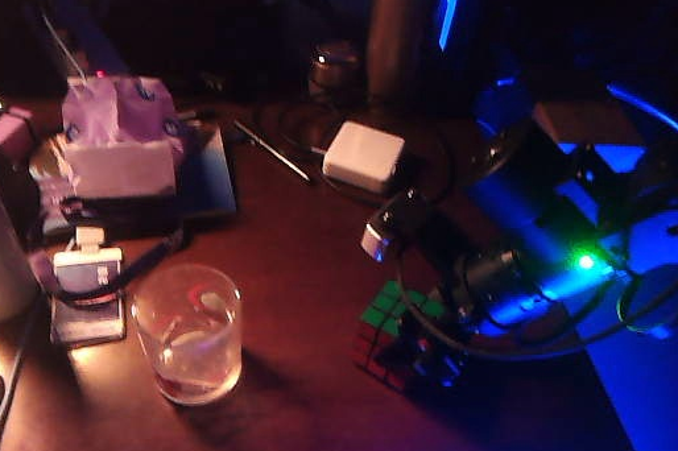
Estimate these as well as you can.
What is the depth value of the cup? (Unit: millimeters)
444
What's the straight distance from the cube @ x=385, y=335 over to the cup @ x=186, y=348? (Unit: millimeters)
156
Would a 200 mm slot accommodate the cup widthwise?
yes
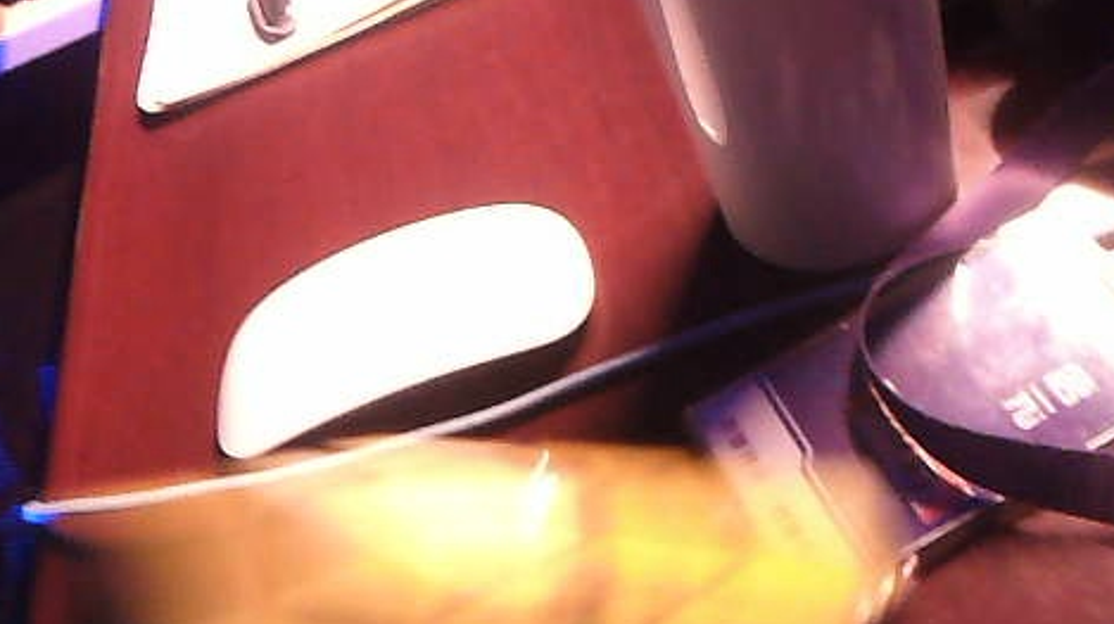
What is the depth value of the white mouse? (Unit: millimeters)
300
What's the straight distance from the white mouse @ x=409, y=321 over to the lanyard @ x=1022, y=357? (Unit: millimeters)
162
